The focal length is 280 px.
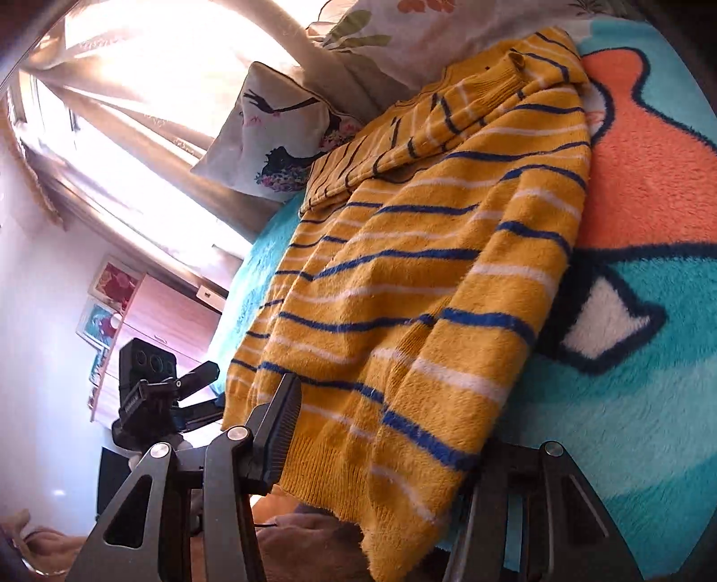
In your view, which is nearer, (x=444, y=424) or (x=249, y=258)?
(x=444, y=424)

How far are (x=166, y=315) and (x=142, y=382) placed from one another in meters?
1.853

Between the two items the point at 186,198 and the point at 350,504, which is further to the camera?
the point at 186,198

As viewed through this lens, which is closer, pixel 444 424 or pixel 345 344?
pixel 444 424

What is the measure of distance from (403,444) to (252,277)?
0.527 metres

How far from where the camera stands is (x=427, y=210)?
0.137 metres

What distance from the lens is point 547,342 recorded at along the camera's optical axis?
0.274 ft

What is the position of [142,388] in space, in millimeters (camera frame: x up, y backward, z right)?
(-67, -172, -176)

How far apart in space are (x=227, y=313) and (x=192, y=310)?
1462 mm

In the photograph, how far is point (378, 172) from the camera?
0.737 ft

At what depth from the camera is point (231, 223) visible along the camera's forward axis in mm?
748

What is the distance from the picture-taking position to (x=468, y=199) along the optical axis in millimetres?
127

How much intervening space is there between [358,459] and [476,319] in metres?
0.065

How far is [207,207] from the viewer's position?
70.2 cm

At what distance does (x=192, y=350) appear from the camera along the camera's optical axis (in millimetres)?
1669

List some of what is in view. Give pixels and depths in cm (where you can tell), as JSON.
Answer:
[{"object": "sweater", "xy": [416, 286], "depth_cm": 11.6}, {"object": "blanket", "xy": [628, 381]}]

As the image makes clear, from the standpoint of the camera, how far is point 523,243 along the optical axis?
0.077m

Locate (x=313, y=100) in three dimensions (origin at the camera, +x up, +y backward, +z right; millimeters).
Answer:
(367, -380, -73)
